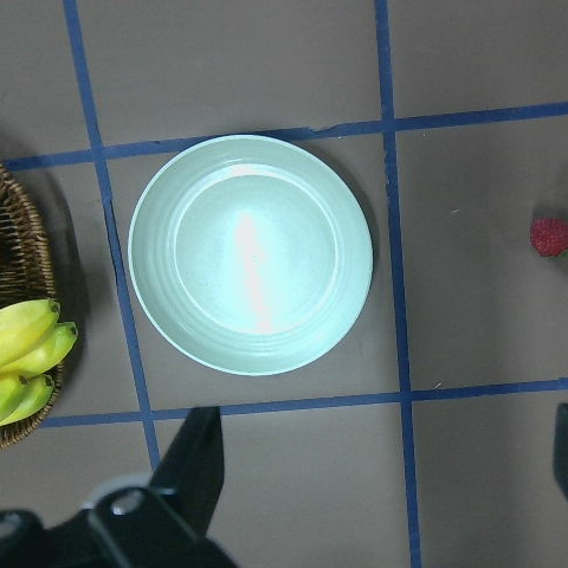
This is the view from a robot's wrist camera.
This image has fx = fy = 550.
Find the gripper displacement, left-right and up-down in the camera view, that aligns it with the plate seen at (x=250, y=249). Use mm.

100 mm left / 3 mm up

How far is it, along the gripper's heading, from the fingertips to the plate seen at (x=250, y=249)? Use mm.

About 307 mm

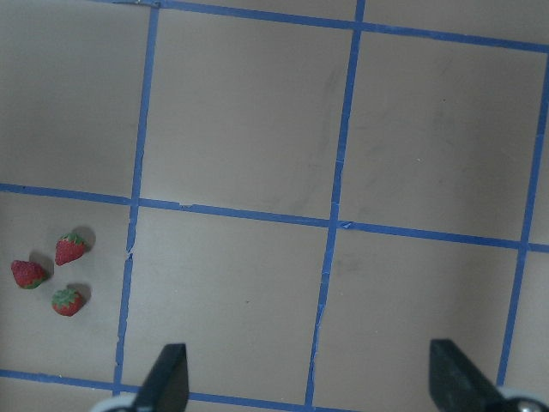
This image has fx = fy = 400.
How far is it, along the gripper's heading, from the fingertips to the strawberry seen at (x=29, y=274)? Use mm.

About 299 mm

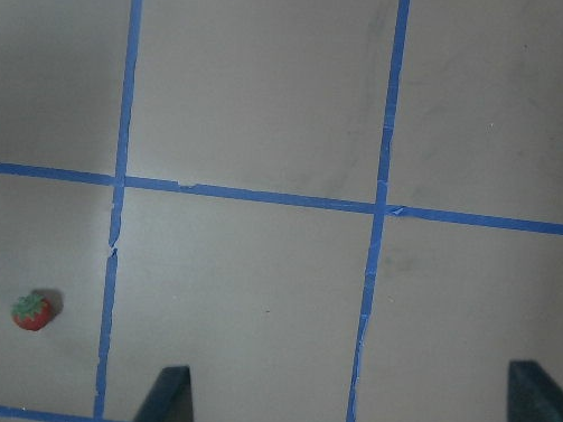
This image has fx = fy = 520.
How far is it, along the gripper's heading, from the fingertips to the strawberry seen at (x=30, y=310)? Use mm.

About 297 mm

